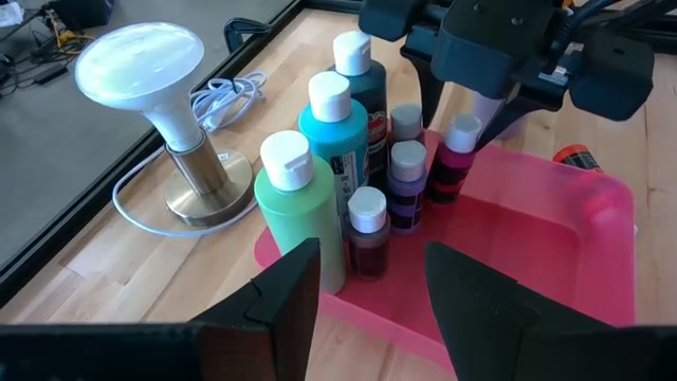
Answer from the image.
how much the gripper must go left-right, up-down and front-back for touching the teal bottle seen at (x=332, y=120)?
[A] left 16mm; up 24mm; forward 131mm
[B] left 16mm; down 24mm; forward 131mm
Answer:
[A]
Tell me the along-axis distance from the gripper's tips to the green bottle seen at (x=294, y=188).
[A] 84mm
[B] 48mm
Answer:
[A]
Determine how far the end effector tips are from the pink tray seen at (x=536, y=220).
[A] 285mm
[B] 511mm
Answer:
[A]
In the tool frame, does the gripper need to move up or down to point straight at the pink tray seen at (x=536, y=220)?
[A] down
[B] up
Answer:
[A]
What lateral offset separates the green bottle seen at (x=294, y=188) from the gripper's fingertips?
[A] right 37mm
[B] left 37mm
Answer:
[B]
